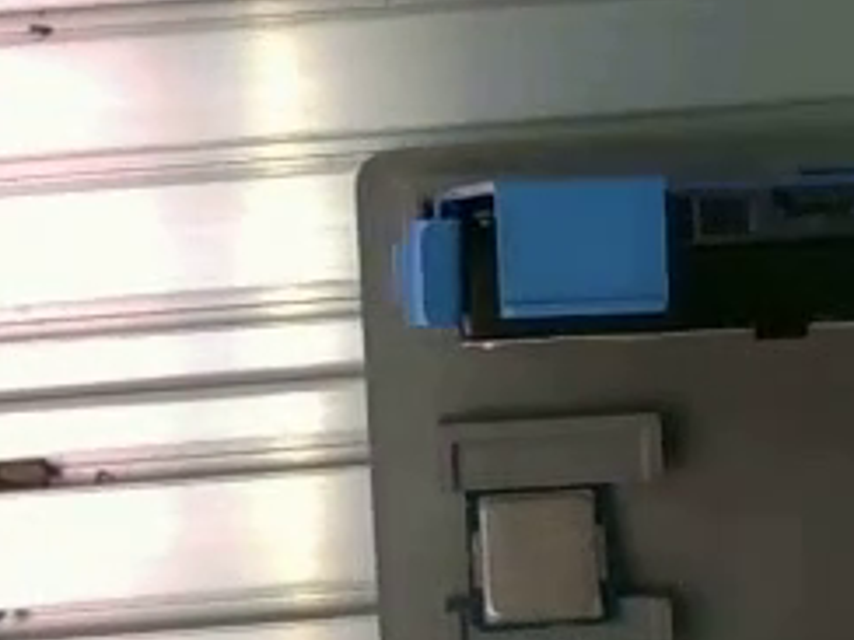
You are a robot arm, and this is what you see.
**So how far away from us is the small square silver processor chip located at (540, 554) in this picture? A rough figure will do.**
About 35cm

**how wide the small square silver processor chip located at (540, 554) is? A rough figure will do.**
About 3cm

